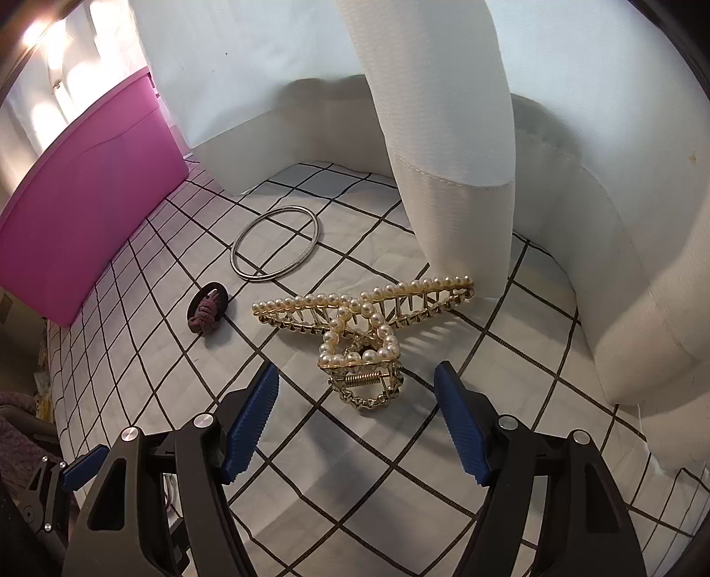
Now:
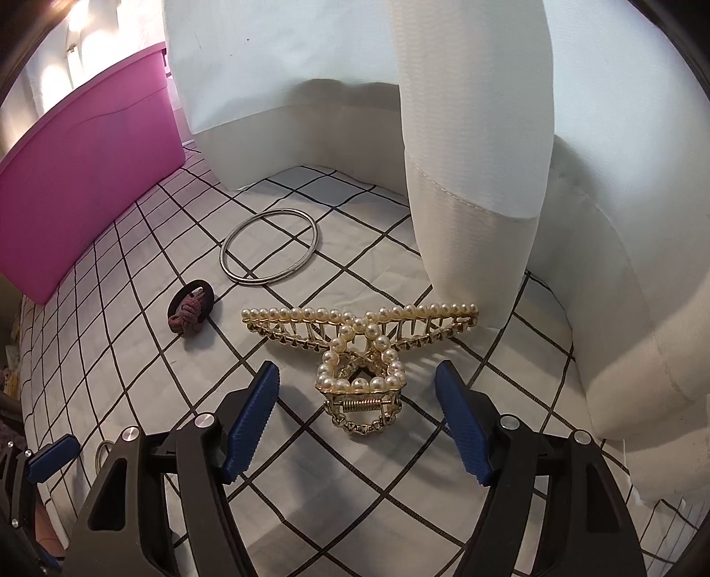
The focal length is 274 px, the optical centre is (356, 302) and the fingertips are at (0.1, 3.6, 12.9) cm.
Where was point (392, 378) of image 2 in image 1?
[384, 351]
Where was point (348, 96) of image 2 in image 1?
[331, 92]
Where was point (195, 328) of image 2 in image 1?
[212, 326]
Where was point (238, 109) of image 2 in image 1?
[231, 119]
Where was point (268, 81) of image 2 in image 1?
[254, 88]
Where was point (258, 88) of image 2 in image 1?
[246, 96]
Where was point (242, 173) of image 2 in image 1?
[242, 178]
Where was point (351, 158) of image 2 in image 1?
[343, 150]
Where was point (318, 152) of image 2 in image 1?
[313, 149]
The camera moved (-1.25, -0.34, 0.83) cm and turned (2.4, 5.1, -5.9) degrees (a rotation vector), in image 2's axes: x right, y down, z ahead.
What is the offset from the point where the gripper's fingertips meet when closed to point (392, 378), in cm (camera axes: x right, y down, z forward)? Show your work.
Same point in image 1: (384, 351)
Lens distortion: small
Corrected for the turn = (384, 351) rotated by (-2.4, -5.1, 5.9) degrees = (354, 364)
Shift in x = 354 - 392 = -38 px
Pixels from centre = 354 - 356 = -2 px
Depth = (focal length * move right - pixels from centre * move ahead) / shift = (274 * (-1.25) - (-2) * 0.83) / (-38) = (-342.5 - (-1.66)) / (-38) = -340.84 / (-38) = 9.0 cm
Right of the camera = (x - centre x) * depth / focal length = (392 - 356) * 9.0 / 274 = 1.2 cm
Down from the camera = (y - centre y) * depth / focal length = (378 - 302) * 9.0 / 274 = 2.5 cm
From the fingertips = (right, down, depth) - fingertips = (1.2, 2.5, 9.0) - (0.1, 3.6, 12.9) = (1.1, -1.1, -3.9) cm
Between the fingers? no
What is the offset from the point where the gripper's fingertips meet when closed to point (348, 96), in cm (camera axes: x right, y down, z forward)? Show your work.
Same point in image 1: (331, 92)
Lens distortion: large, but it mostly cancels out here
Corrected for the turn = (331, 92) rotated by (-2.4, -5.1, 5.9) degrees = (328, 105)
Shift in x = 328 - 348 = -20 px
Pixels from centre = 328 - 356 = -28 px
Depth = (focal length * move right - pixels from centre * move ahead) / shift = (274 * (-1.25) - (-28) * 0.83) / (-20) = (-342.5 - (-23.24)) / (-20) = -319.26 / (-20) = 16.0 cm
Right of the camera ~ -0.6 cm
Down from the camera ~ -15.1 cm
From the fingertips = (right, down, depth) - fingertips = (-0.6, -15.1, 16.0) - (0.1, 3.6, 12.9) = (-0.7, -18.7, 3.1) cm
Between the fingers? no
